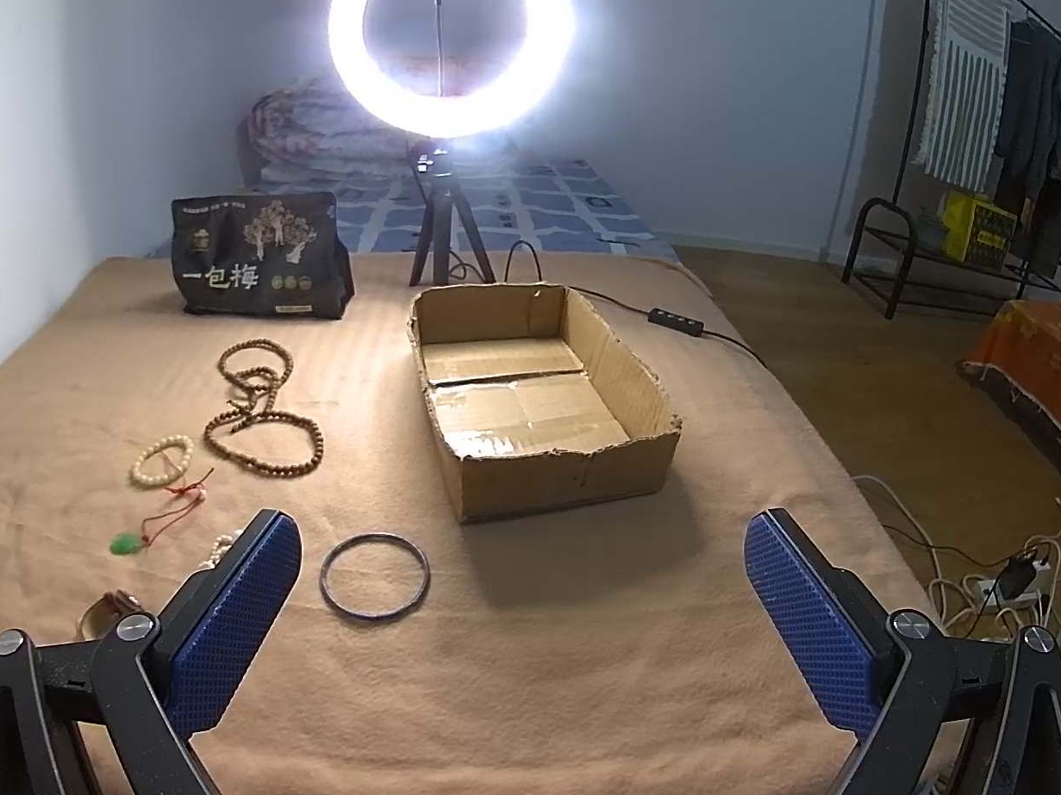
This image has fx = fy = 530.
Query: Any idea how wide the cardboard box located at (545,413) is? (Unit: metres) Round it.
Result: Approx. 0.19m.
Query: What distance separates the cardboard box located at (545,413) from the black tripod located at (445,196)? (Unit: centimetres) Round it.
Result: Approx. 28cm.
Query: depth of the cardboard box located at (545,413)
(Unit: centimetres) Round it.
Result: Approx. 46cm.
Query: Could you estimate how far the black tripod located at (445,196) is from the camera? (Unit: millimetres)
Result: Approx. 585mm.
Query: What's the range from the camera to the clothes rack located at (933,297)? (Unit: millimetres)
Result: Approx. 1807mm.
